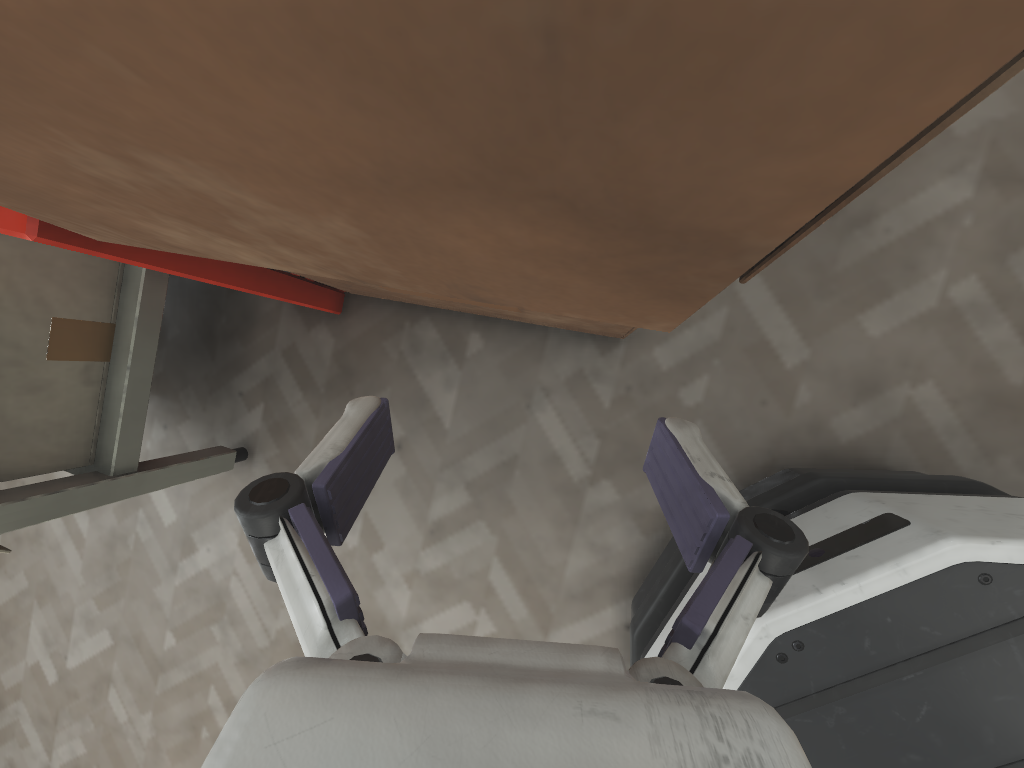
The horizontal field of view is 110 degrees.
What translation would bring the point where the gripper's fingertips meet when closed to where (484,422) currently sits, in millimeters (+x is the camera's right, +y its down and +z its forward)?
(-48, 44, 444)

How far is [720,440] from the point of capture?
51.5 centimetres

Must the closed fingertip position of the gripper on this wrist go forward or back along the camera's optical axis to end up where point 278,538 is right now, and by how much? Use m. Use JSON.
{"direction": "back", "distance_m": 0.051}

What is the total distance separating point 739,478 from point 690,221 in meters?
0.529

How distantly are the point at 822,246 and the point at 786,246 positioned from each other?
471 mm

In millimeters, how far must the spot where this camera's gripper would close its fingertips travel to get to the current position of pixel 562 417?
429

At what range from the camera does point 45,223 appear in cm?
27.4

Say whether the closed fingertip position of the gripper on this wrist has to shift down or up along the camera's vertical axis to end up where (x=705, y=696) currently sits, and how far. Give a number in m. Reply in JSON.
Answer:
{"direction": "down", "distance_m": 0.022}

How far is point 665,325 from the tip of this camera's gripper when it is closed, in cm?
11.6

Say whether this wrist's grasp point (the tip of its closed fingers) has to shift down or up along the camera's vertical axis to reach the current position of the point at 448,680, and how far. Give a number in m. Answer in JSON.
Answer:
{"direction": "down", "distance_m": 0.020}

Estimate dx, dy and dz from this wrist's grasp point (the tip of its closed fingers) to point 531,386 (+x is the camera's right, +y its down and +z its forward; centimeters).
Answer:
(2.7, -1.4, 42.8)

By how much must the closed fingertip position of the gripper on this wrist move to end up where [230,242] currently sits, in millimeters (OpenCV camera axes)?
(-172, -103, 79)

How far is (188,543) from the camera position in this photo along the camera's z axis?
699 millimetres

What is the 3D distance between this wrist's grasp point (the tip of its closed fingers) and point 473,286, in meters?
0.102

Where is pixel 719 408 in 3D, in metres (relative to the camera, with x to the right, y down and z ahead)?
(0.297, 0.035, 0.514)

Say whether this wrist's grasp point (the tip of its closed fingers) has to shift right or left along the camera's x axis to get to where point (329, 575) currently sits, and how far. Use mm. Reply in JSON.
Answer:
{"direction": "left", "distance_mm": 39}

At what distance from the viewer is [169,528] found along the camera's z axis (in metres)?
0.707

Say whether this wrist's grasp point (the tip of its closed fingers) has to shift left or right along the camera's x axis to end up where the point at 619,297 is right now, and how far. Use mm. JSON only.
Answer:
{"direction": "right", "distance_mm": 48}

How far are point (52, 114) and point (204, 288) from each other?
719 mm

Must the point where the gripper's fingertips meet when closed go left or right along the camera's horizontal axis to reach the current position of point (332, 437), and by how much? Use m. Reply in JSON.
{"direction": "left", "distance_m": 0.057}
